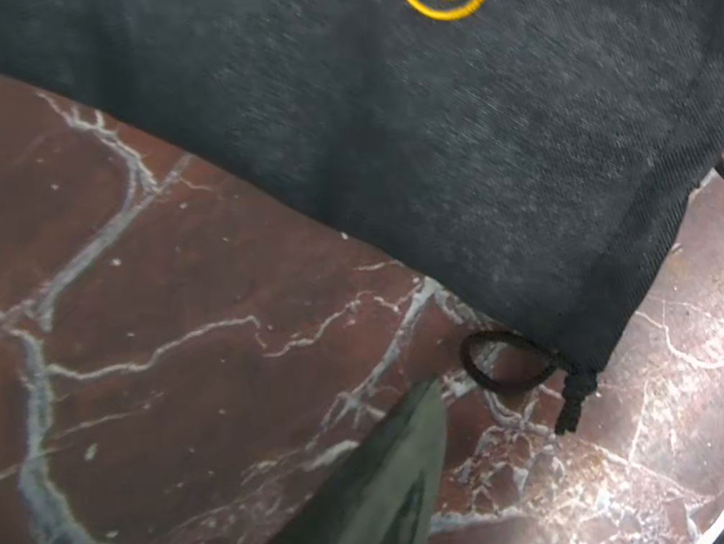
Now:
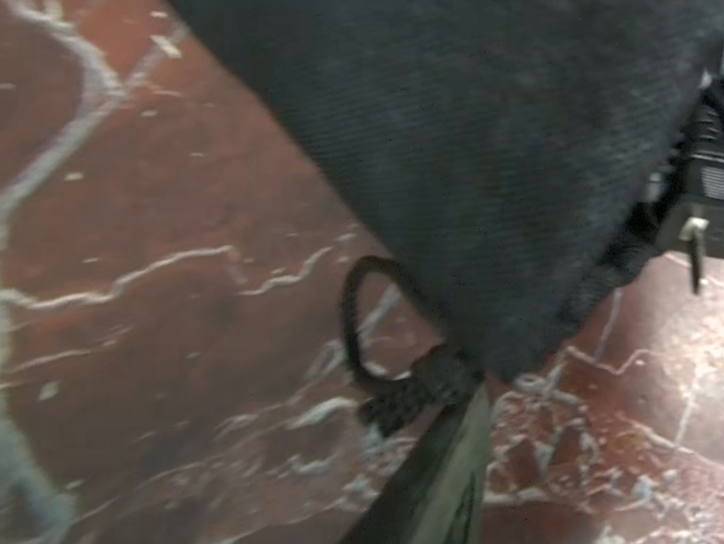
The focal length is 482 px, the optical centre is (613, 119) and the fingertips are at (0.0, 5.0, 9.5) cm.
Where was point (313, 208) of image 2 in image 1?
[326, 280]
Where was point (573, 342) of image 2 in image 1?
[546, 382]
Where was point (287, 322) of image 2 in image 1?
[304, 379]
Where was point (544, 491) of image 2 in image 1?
[521, 509]
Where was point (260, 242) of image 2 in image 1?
[280, 311]
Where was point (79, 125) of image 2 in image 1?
[122, 218]
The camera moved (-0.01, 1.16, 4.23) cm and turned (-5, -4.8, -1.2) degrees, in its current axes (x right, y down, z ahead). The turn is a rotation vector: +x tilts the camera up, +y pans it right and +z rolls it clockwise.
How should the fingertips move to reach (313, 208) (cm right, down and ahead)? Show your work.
Match in image 1: (326, 280)
Lens distortion: small
With the camera's turn undone = (326, 280) rotated by (5, 4.8, 1.2) degrees = (382, 223)
Shift in x = 382 − 313 = 69 px
Pixels from centre = 382 − 613 = -231 px
Depth = (focal length × move right − pixels from centre × move ahead) ÷ shift = (482 × (-0.01) − (-231) × 4.23) ÷ 69 = (-4.82 − (-977.13)) ÷ 69 = 972.31 ÷ 69 = 14.1 cm
Right of the camera ≈ -8.8 cm
Down from the camera ≈ 2.4 cm
Offset = (right, down, depth) − fingertips = (-8.8, 2.4, 14.1) − (0.0, 5.0, 9.5) = (-8.8, -2.6, 4.6) cm
Would closing now pinch that exact spot? no
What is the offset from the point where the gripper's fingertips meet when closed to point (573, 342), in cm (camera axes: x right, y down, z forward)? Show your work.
Match in image 1: (546, 382)
Lens distortion: small, but non-square pixels can throw off triangulation
Estimated depth ≈ 14.3 cm
Right of the camera ≈ -1.2 cm
Down from the camera ≈ 6.2 cm
Offset = (right, down, depth) − fingertips = (-1.2, 6.2, 14.3) − (0.0, 5.0, 9.5) = (-1.2, 1.2, 4.8) cm
Would closing now pinch that exact spot? no
